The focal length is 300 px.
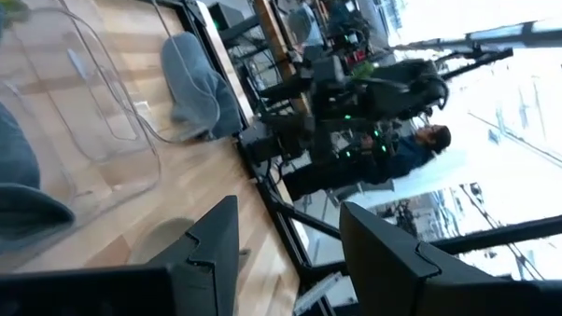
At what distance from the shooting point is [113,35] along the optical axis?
46.2cm

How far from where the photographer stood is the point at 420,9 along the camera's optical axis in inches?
162.24

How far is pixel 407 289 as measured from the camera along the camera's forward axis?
6.7cm

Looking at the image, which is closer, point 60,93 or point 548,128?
point 60,93

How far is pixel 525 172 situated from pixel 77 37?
5.179 meters

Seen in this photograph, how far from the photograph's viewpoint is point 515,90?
4.144 metres

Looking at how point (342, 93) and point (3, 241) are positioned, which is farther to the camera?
point (342, 93)

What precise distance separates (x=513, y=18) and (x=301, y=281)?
3.709m

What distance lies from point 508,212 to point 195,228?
514.8 cm

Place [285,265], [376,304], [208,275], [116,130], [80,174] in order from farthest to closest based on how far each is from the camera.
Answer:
1. [285,265]
2. [116,130]
3. [80,174]
4. [376,304]
5. [208,275]

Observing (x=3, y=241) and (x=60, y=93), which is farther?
(x=60, y=93)

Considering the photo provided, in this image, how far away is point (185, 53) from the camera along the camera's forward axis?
1.863 ft

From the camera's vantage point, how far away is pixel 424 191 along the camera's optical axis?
4604 mm

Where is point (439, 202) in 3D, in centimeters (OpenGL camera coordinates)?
(237.3, -67.4, -452.4)

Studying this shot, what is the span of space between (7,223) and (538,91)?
5.275 metres

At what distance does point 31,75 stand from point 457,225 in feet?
16.755

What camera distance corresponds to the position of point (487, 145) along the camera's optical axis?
438.6cm

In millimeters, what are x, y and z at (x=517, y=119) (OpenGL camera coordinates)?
(3295, 532, -4207)

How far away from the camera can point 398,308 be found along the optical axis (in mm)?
71

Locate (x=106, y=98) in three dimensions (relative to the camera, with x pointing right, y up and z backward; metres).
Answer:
(-0.238, 0.082, -0.410)

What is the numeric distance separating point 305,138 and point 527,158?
16.189 feet

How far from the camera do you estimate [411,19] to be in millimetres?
4213

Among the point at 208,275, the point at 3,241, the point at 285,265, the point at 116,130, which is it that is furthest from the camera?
the point at 285,265
